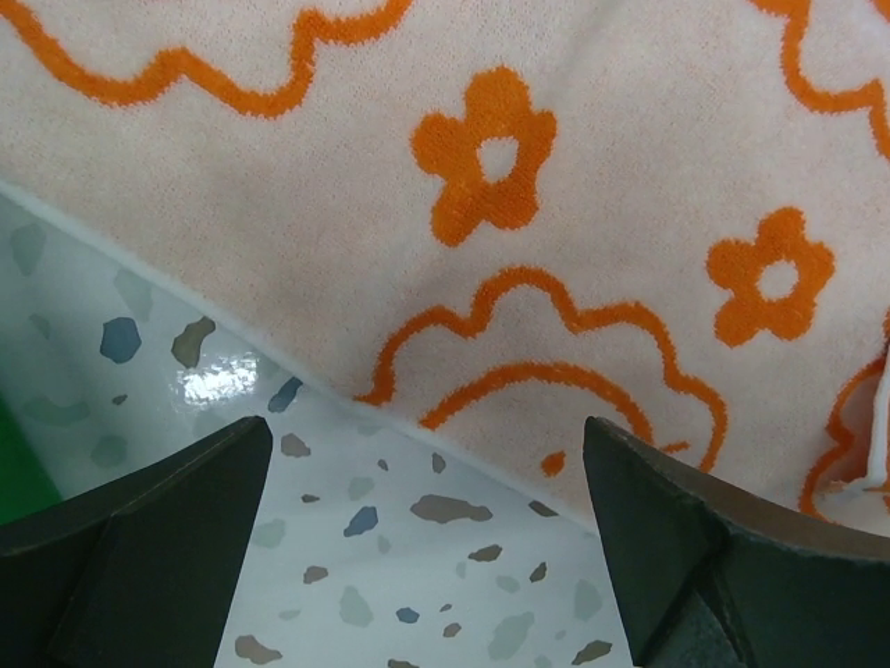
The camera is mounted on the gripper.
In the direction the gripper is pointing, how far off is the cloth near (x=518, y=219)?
~0.065 m
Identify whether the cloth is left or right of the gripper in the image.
right
